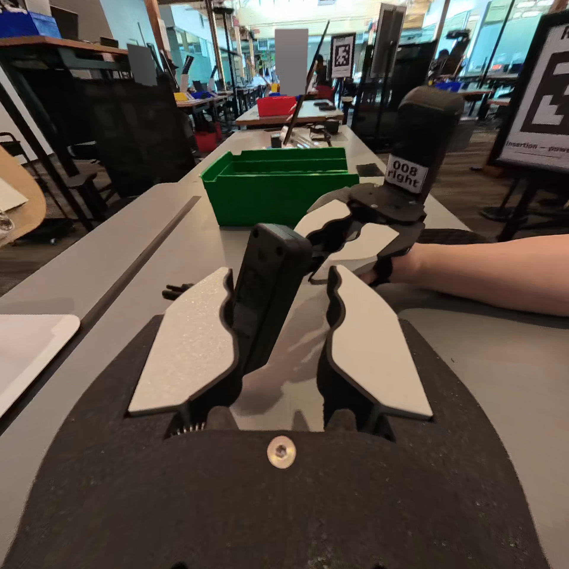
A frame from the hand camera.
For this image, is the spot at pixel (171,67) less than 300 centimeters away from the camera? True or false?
false

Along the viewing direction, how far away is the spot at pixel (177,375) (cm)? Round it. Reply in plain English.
The camera is 7 centimeters from the spot at pixel (177,375).

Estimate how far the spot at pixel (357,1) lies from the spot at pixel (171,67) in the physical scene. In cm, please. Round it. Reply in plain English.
Straight line: 411 centimeters.

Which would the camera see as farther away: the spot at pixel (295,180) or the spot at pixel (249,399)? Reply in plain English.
The spot at pixel (295,180) is deeper.

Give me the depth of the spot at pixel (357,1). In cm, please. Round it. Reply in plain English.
Somewhere near 491 centimeters.

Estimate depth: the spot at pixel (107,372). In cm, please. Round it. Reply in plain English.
That's 7 centimeters.

